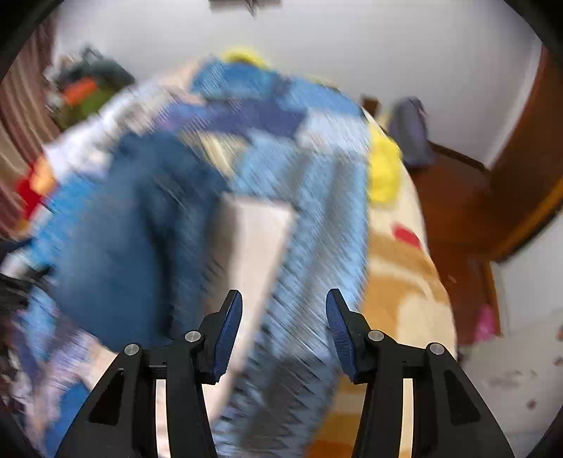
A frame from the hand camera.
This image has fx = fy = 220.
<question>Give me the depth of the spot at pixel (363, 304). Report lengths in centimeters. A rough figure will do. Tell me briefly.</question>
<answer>Maybe 19 cm.</answer>
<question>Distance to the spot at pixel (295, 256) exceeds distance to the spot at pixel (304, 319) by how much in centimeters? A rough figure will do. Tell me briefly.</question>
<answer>Estimated 3 cm.</answer>
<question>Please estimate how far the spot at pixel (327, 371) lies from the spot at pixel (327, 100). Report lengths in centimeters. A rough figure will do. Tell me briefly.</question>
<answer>That's roughly 55 cm.</answer>
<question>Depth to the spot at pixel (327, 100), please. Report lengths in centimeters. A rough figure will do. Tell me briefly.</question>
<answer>I'd estimate 46 cm.</answer>
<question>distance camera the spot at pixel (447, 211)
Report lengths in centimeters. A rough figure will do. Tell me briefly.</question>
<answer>Maybe 103 cm.</answer>
